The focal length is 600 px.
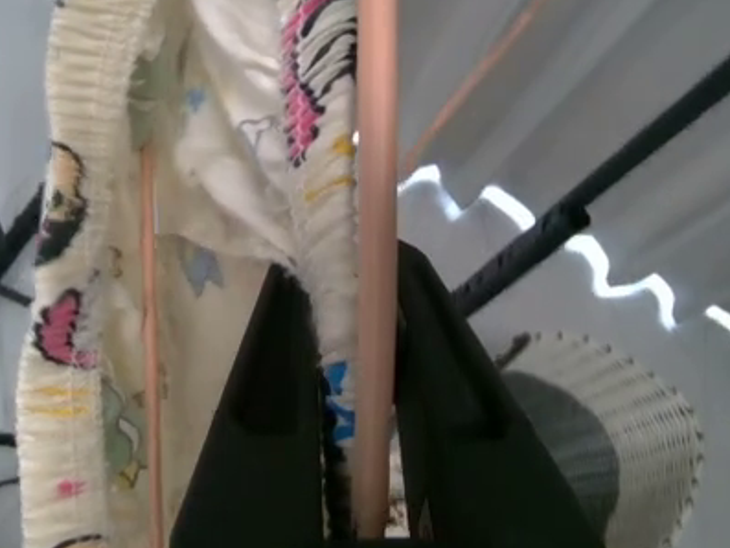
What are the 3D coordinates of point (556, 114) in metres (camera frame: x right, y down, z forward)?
(0.387, -0.329, 1.268)

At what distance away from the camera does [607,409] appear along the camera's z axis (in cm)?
101.5

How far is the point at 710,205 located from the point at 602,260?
11.99 inches

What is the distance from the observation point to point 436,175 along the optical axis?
5.007 feet

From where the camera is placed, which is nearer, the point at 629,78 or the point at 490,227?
the point at 629,78

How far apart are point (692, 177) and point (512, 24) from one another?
516mm

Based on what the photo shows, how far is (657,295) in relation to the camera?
1.64 meters

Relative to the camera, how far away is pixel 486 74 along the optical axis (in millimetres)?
1223

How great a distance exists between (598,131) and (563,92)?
126 millimetres

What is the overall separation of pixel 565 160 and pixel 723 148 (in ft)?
0.95

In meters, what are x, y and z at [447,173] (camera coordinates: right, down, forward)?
(0.197, -0.249, 1.500)

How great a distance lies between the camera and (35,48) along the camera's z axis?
1288 mm

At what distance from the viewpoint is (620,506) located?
939mm

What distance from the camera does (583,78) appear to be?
1178 mm

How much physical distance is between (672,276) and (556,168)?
460mm

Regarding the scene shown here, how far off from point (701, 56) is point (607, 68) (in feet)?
0.48

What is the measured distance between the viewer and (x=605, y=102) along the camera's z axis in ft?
3.98

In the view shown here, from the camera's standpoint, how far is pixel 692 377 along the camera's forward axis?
1.59 metres

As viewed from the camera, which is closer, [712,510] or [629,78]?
[629,78]

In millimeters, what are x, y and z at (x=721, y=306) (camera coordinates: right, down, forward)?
(911, 82, 1636)

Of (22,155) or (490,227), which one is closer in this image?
(22,155)
